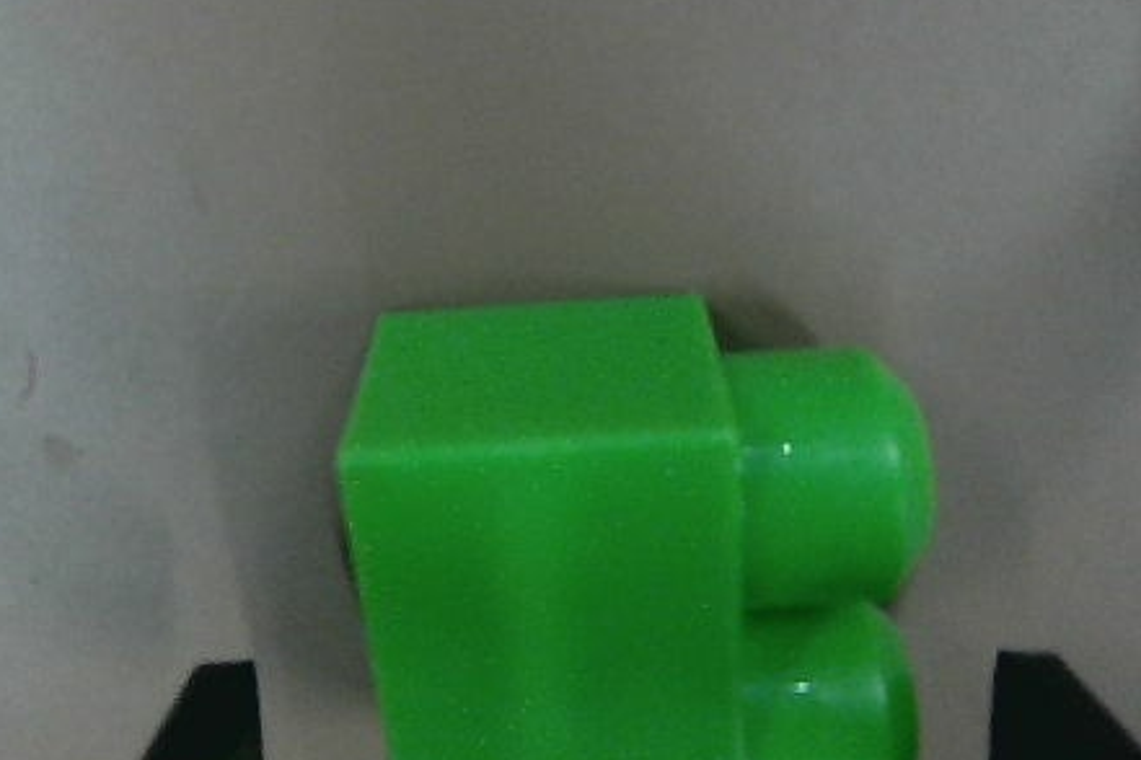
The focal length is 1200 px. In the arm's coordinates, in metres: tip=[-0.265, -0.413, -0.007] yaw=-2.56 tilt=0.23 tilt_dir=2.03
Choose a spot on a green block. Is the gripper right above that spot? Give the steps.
Green block: at (632, 536)
Where the gripper would land: (618, 675)
Offset right in the picture ~ 0.000 m
Offset up in the picture ~ 0.044 m
Picture right, in the arm's axes = (cos(yaw), sin(yaw)) = (cos(-2.56), sin(-2.56)) = (-0.836, -0.549)
Picture up, in the arm's axes = (-sin(yaw), cos(yaw)) = (0.549, -0.836)
Move = offset right * picture right + offset up * picture up = 0.000 * (-0.836, -0.549) + 0.044 * (0.549, -0.836) = (0.024, -0.037) m
Goal = tip + move = (-0.265, -0.413) + (0.024, -0.037) = (-0.241, -0.450) m
Length of the move = sqrt(0.024**2 + (-0.037)**2) = 0.044 m
Lined up (within 0.02 m)? 0.044 >= 0.02, so no
